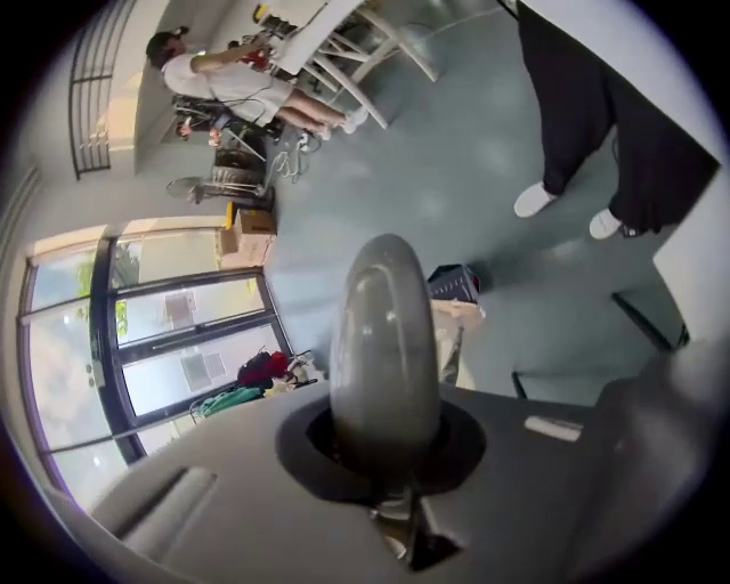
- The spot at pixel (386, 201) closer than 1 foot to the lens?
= No.
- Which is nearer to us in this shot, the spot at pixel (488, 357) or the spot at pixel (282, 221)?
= spot at pixel (488, 357)
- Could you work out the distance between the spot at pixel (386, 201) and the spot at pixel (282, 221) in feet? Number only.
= 4.5
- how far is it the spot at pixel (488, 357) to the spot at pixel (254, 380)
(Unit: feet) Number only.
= 6.3
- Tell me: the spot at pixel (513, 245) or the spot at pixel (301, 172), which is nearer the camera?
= spot at pixel (513, 245)
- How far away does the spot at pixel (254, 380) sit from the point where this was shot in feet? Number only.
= 4.6
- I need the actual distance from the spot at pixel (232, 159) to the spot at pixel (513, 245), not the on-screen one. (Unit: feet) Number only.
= 10.7
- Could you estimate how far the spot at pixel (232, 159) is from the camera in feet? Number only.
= 5.6
